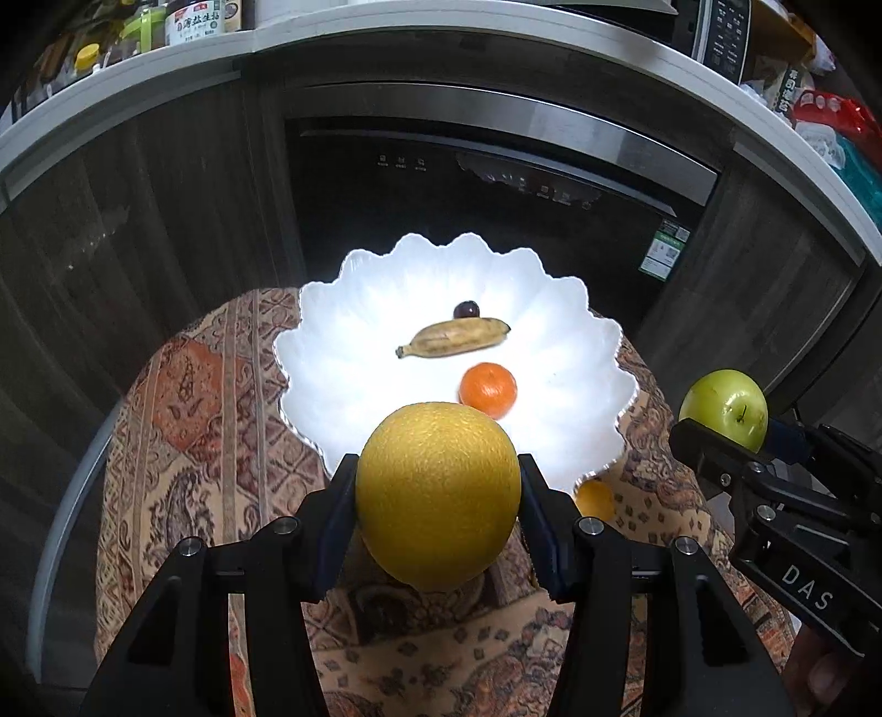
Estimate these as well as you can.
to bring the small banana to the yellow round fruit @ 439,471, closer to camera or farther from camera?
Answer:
closer
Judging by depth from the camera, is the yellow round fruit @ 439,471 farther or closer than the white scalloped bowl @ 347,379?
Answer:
closer
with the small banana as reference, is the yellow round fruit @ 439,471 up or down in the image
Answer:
down
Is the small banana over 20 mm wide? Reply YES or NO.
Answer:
YES
